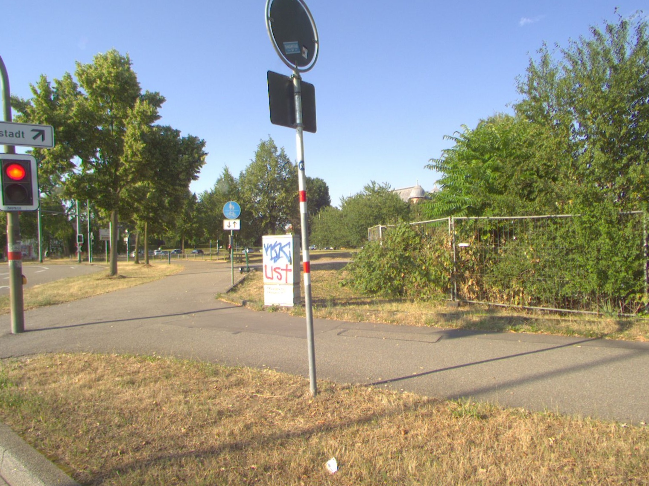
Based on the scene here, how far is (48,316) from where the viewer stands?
30.0 feet

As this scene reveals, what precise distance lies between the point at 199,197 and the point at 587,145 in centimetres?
3815

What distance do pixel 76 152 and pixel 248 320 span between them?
1337 centimetres

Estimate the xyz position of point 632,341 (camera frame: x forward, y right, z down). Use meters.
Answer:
(5.63, 4.10, 1.26)

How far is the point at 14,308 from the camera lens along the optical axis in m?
10.4

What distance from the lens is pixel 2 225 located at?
5594 centimetres

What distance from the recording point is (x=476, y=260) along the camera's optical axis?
912cm

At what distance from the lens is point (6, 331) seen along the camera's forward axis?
7.80m

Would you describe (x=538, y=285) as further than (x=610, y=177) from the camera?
Yes

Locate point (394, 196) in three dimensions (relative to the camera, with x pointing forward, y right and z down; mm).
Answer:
(62300, 10322, -6543)

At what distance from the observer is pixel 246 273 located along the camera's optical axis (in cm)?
1907

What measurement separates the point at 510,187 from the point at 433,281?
2.55 m

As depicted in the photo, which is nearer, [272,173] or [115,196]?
[115,196]

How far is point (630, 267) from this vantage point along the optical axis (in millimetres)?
7450

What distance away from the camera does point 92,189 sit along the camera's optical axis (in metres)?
17.5

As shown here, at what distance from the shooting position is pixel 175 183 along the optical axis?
18.1m

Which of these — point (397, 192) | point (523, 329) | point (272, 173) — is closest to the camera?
point (523, 329)

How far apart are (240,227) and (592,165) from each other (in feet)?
32.6

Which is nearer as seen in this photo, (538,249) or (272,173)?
(538,249)

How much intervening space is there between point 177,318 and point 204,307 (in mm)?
1269

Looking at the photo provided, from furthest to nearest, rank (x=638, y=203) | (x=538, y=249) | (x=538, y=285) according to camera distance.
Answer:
1. (x=538, y=285)
2. (x=538, y=249)
3. (x=638, y=203)

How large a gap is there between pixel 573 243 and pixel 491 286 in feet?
5.95

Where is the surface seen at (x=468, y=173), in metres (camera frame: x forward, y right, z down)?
(9.90, 3.36, -1.57)
